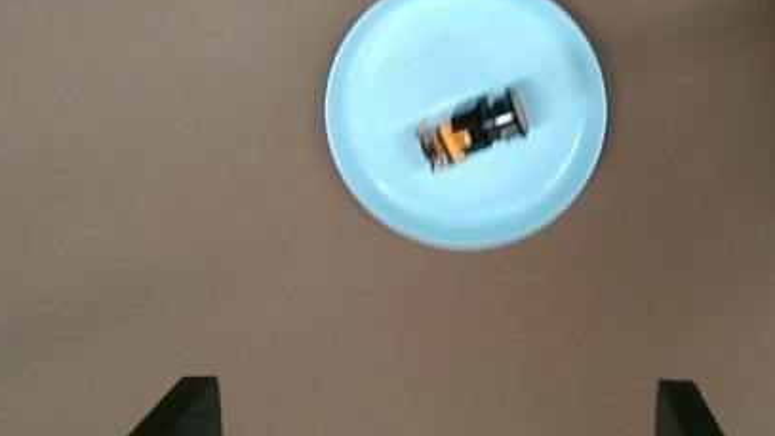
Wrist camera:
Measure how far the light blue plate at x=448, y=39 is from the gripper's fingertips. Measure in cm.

34.9 cm

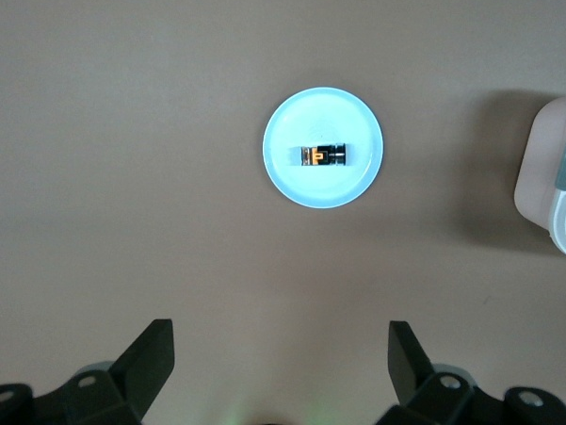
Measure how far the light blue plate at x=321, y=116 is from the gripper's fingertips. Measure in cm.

44.9 cm

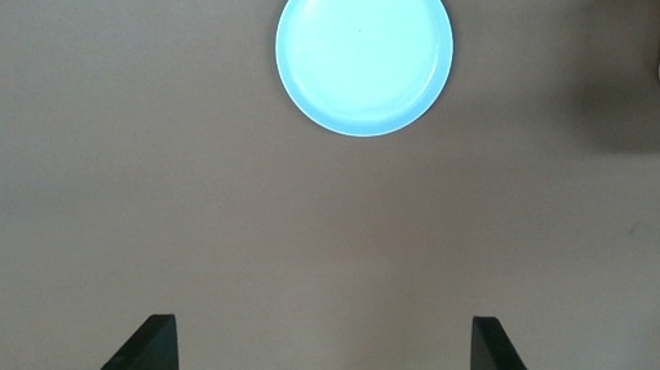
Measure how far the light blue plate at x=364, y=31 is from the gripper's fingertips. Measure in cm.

41.5 cm

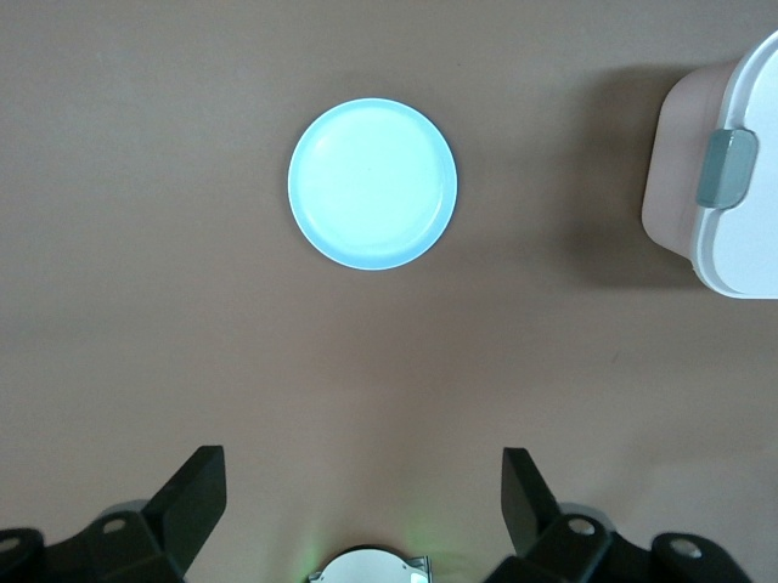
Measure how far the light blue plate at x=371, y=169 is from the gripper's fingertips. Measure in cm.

41.3 cm

